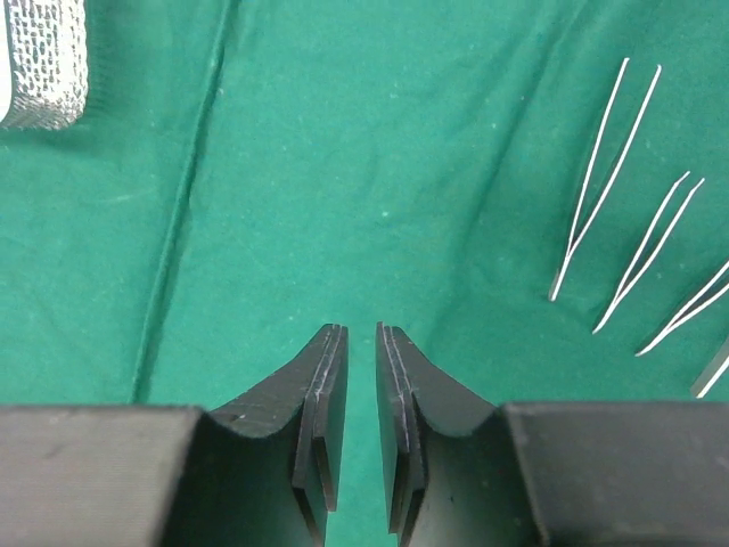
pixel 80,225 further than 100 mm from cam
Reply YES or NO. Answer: YES
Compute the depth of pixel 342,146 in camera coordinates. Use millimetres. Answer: Its depth is about 266 mm.
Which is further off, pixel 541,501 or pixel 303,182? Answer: Pixel 303,182 is the farther one.
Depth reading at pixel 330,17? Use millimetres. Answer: Around 250 mm.
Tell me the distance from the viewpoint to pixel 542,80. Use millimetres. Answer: Approximately 240 mm.
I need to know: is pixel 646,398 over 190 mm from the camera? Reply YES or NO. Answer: YES
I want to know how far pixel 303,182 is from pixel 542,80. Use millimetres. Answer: That's roughly 146 mm.
